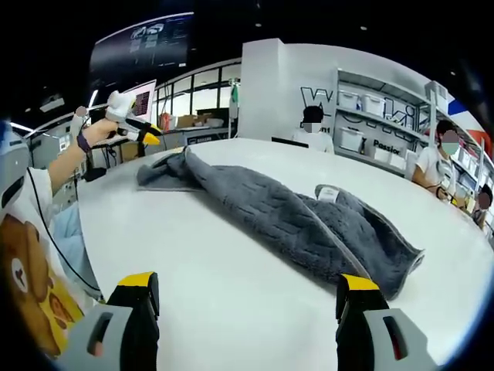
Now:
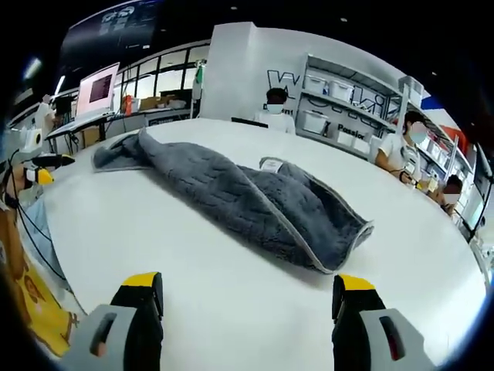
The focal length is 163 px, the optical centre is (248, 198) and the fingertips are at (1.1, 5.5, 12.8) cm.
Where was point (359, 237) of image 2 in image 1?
[412, 267]
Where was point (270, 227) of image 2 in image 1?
[336, 261]
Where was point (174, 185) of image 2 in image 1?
[230, 212]
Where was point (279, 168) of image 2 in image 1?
[336, 197]
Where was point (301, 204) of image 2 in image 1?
[358, 234]
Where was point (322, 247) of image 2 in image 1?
[378, 277]
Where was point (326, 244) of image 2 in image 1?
[381, 274]
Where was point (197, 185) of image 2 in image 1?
[257, 214]
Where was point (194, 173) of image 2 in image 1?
[252, 201]
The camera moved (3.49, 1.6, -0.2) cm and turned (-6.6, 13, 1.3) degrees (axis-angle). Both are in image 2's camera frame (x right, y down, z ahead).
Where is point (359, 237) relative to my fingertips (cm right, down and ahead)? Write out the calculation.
Match in image 1: (412, 267)
Lens distortion: too large to triangulate
Depth: about 15.4 cm
Right of the camera: about 12.9 cm
Down from the camera: about 4.6 cm
From the fingertips = (right, down, depth) - fingertips = (12.9, 4.6, 15.4) - (1.1, 5.5, 12.8) = (11.8, -0.9, 2.6) cm
Between the fingers? no
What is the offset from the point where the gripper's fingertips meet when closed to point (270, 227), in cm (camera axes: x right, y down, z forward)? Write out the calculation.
Match in image 1: (336, 261)
Lens distortion: too large to triangulate
Depth: about 17.3 cm
Right of the camera = (x - centre x) * depth / focal length = (270 - 248) * 17.3 / 163 = 2.3 cm
Down from the camera = (y - centre y) * depth / focal length = (227 - 198) * 17.3 / 163 = 3.1 cm
From the fingertips = (right, down, depth) - fingertips = (2.3, 3.1, 17.3) - (1.1, 5.5, 12.8) = (1.2, -2.4, 4.5) cm
Between the fingers? no
